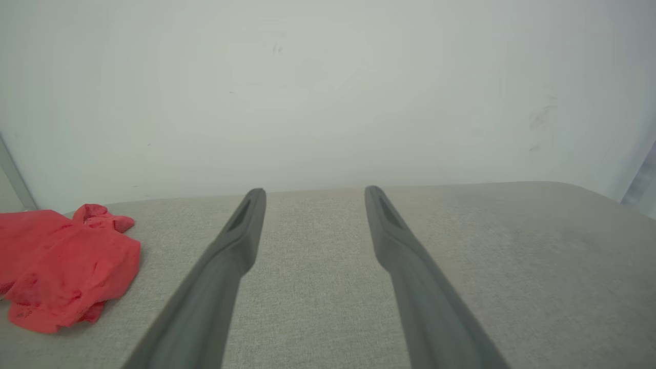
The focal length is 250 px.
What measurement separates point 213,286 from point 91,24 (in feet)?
2.242

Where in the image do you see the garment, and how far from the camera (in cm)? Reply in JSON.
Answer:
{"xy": [61, 266], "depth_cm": 23.6}

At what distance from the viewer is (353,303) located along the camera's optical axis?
249 millimetres

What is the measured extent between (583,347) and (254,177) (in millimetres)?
634

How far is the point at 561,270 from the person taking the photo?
0.958 ft

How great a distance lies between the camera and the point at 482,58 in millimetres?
609

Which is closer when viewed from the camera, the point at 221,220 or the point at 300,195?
the point at 221,220

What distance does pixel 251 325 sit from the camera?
226 millimetres

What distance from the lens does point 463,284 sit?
0.894 ft

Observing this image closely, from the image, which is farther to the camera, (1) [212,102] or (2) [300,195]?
(1) [212,102]

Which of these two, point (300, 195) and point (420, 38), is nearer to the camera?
point (300, 195)

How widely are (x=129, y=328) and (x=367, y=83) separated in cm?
59.0

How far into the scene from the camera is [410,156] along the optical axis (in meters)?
0.693

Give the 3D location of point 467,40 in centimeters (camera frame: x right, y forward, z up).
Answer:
(33.5, 58.7, 32.6)

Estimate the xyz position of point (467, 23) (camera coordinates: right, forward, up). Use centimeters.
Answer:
(32.9, 57.1, 35.8)

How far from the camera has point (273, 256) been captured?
305 millimetres

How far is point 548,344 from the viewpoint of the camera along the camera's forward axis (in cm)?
21.3

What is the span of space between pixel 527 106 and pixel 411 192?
0.500 meters
